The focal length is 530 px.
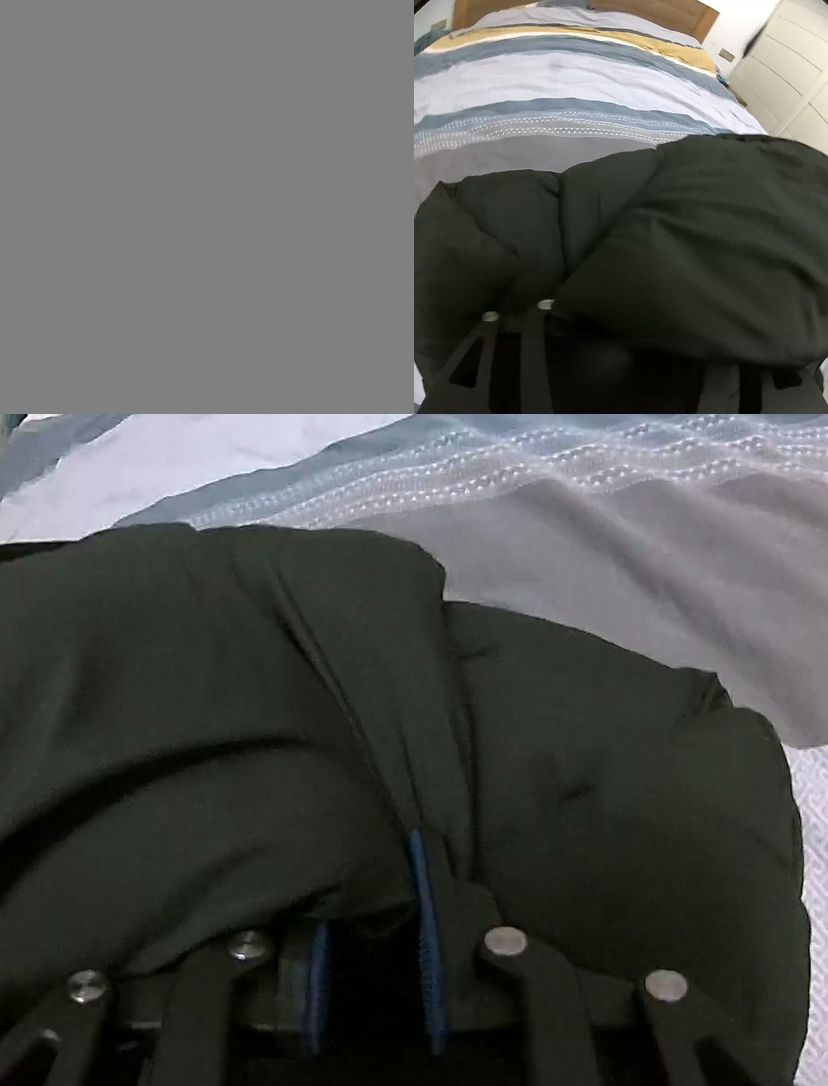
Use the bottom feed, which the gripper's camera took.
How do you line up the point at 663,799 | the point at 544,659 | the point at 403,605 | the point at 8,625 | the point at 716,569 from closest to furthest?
the point at 8,625 < the point at 663,799 < the point at 403,605 < the point at 544,659 < the point at 716,569

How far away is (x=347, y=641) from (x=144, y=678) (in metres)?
0.052

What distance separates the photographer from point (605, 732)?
5.62 inches

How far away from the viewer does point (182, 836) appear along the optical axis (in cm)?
8.6

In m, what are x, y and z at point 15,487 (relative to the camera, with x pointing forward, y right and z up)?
(0.671, -0.727, 0.466)

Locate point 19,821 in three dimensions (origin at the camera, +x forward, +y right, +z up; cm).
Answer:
(7.6, -7.1, -1.5)

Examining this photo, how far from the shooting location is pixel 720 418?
0.232 m

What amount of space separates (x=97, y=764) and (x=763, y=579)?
0.248m

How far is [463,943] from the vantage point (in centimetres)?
8.2

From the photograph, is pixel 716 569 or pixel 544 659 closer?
pixel 544 659

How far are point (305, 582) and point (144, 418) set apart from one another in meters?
0.659

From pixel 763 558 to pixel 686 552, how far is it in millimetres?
39

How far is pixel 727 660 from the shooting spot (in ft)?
0.589

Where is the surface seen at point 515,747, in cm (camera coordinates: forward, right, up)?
(14.2, 2.8, 0.0)

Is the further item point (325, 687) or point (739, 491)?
point (739, 491)

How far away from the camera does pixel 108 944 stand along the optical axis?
75mm

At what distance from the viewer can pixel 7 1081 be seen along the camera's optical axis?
0.042 m

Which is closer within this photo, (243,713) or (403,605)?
(243,713)

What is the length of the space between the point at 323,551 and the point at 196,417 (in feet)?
1.650

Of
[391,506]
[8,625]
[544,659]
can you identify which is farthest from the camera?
[391,506]

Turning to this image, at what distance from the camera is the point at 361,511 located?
0.291 m

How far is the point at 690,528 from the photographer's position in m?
0.209

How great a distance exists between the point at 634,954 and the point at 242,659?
108 mm
